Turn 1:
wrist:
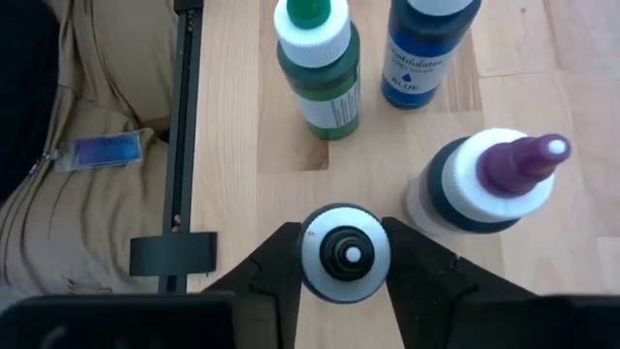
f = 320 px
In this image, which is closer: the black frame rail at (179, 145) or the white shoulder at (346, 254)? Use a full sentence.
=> The black frame rail at (179, 145) and the white shoulder at (346, 254) differ in depth, and the closer of them is the white shoulder.
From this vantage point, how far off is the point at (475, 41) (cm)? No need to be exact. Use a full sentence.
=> The point at (475, 41) has a depth from the camera of 19 cm.
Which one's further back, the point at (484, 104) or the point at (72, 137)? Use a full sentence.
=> Looking at the point at (484, 104) and the point at (72, 137), the one further back is the point at (72, 137).
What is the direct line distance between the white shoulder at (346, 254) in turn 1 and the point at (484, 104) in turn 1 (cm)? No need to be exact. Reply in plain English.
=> Straight-line distance, the white shoulder at (346, 254) in turn 1 to the point at (484, 104) in turn 1: 15 cm.
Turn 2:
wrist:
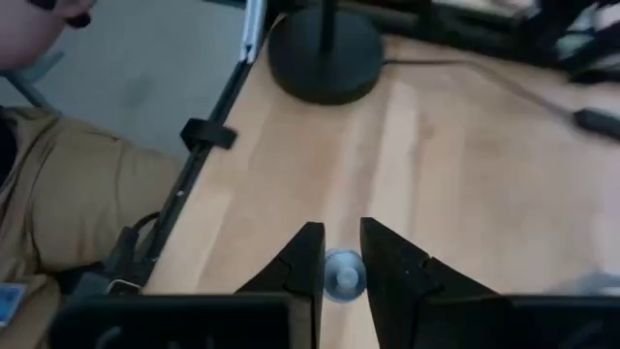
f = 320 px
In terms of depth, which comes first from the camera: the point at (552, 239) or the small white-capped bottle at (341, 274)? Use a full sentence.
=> The nearer to the camera, of the point at (552, 239) and the small white-capped bottle at (341, 274), is the small white-capped bottle at (341, 274).
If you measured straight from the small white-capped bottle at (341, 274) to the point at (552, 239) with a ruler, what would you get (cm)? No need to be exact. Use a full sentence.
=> The actual distance between the small white-capped bottle at (341, 274) and the point at (552, 239) is close to 33 cm.
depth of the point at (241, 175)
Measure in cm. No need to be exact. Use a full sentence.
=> Along the camera's viewing axis, the point at (241, 175) is 33 cm out.
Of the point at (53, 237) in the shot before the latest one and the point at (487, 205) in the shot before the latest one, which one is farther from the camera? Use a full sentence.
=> Of the point at (487, 205) in the shot before the latest one and the point at (53, 237) in the shot before the latest one, the one sitting further away is the point at (53, 237) in the shot before the latest one.
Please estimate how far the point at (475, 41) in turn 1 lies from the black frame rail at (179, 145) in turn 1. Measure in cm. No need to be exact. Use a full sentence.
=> A string stretched from the point at (475, 41) in turn 1 to the black frame rail at (179, 145) in turn 1 would measure 20 cm.
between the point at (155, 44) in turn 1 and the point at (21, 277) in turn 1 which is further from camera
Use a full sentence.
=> In terms of distance to the camera, between the point at (155, 44) in turn 1 and the point at (21, 277) in turn 1 the larger belongs to the point at (155, 44) in turn 1.
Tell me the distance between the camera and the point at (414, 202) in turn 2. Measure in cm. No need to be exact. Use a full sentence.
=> The z-distance from the camera to the point at (414, 202) in turn 2 is 33 cm.
